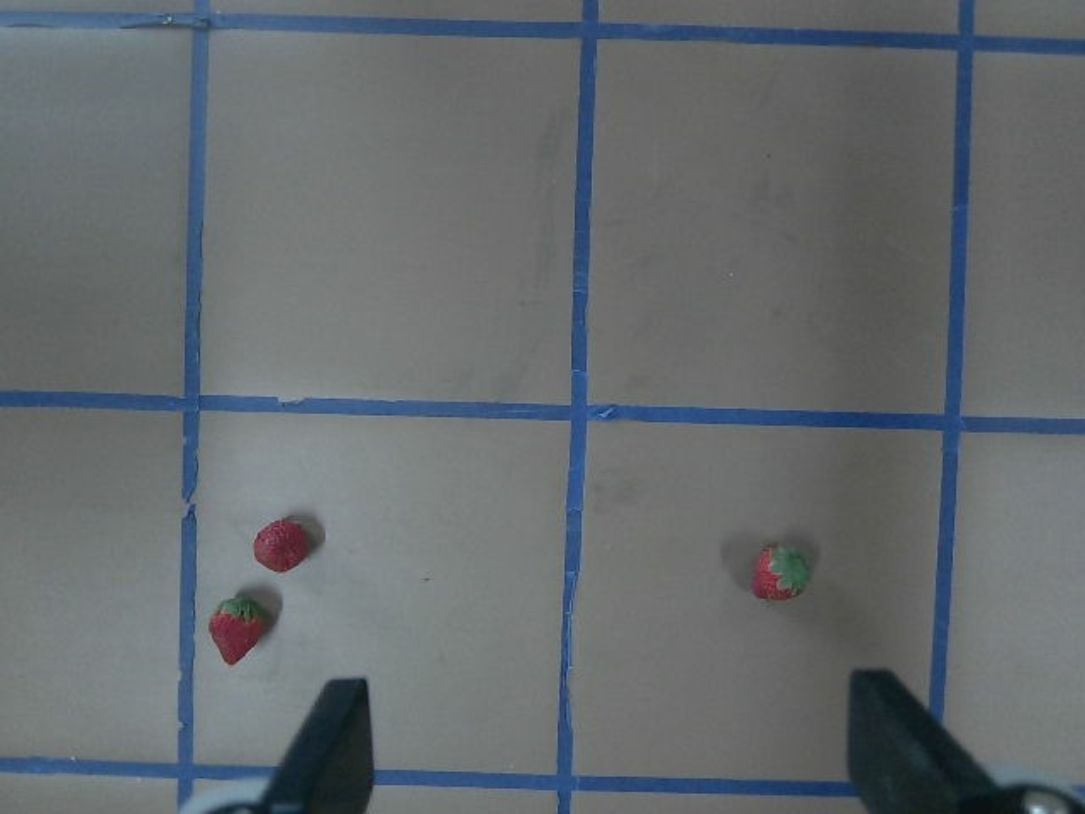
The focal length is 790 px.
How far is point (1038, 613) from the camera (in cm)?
50.5
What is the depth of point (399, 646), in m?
0.504
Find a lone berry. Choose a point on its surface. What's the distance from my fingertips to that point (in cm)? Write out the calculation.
Where the fingertips would meet: at (604, 693), depth: about 16.0 cm
Lone berry: at (780, 572), depth: about 47.6 cm
Ahead = object depth - fingertip depth = 47.6 - 16.0 = 31.6 cm
Right of the fingertips: about 13.1 cm
Down from the fingertips: about 4.0 cm
Total distance = sqrt(ahead^2 + right^2 + down^2) = sqrt(31.6^2 + 13.1^2 + 4.0^2) = 34.4 cm
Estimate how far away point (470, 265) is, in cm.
49.7
